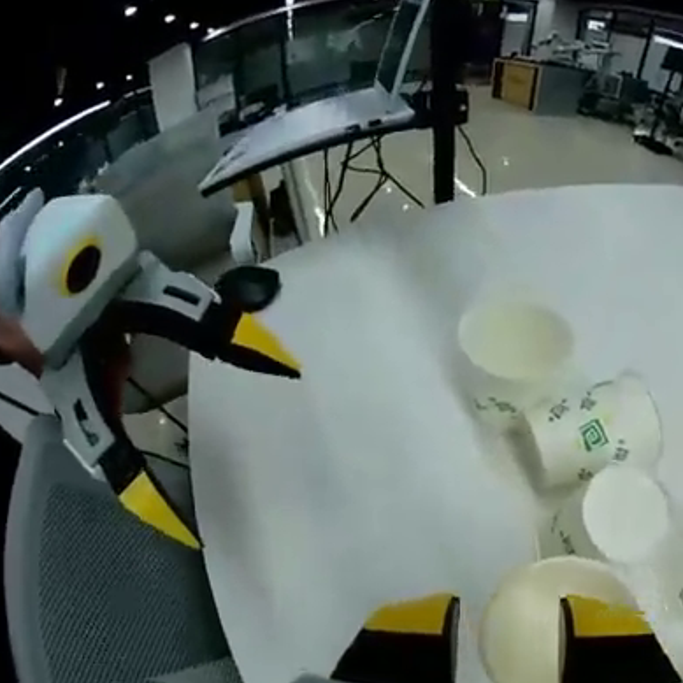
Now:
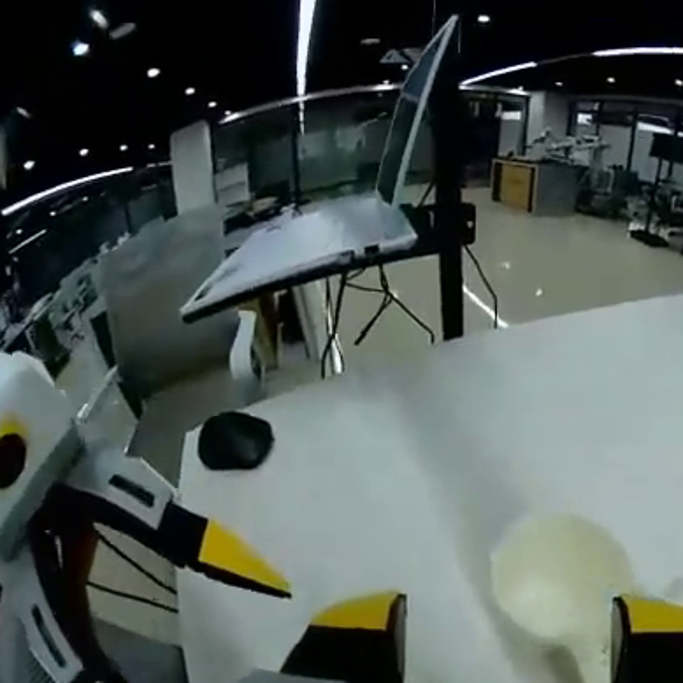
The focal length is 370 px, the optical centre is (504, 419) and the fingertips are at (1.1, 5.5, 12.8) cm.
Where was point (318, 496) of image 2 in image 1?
[320, 321]
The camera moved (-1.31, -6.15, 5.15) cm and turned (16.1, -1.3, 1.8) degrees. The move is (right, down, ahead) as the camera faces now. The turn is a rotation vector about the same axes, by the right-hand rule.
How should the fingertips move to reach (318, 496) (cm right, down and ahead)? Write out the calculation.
Match in image 1: (320, 321)
Lens distortion: too large to triangulate
Depth by eye ≈ 29.0 cm
Right of the camera ≈ -16.3 cm
Down from the camera ≈ 6.7 cm
Offset = (right, down, depth) - fingertips = (-16.3, 6.7, 29.0) - (1.1, 5.5, 12.8) = (-17.4, 1.2, 16.2) cm
Between the fingers? no
